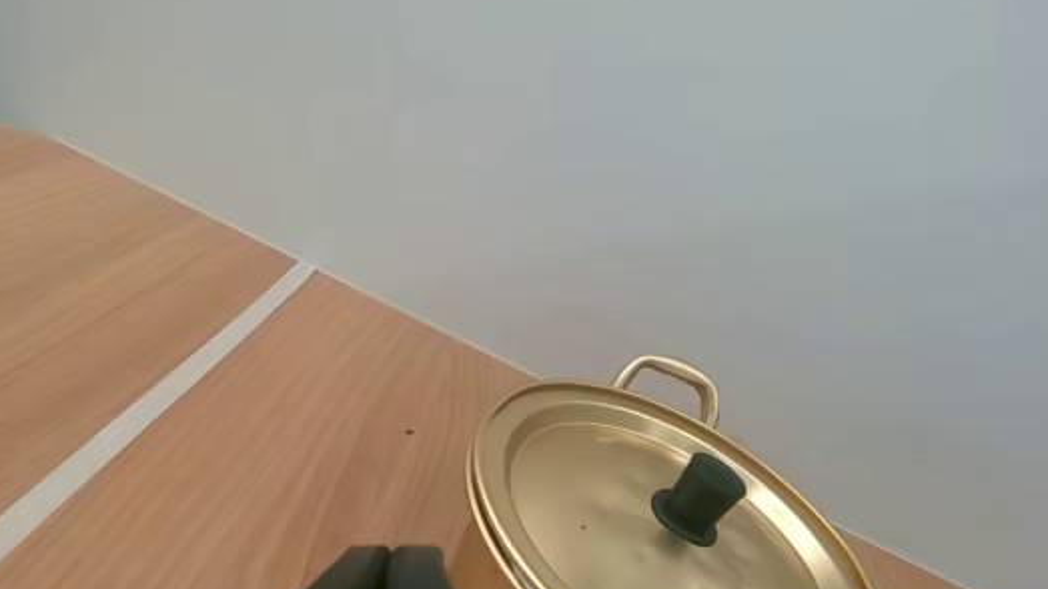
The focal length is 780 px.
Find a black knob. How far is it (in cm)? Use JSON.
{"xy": [710, 487], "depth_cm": 27.1}
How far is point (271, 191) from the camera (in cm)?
47.5
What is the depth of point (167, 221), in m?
0.46
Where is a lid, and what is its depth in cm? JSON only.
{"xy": [644, 531], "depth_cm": 27.2}
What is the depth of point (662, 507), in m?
0.28
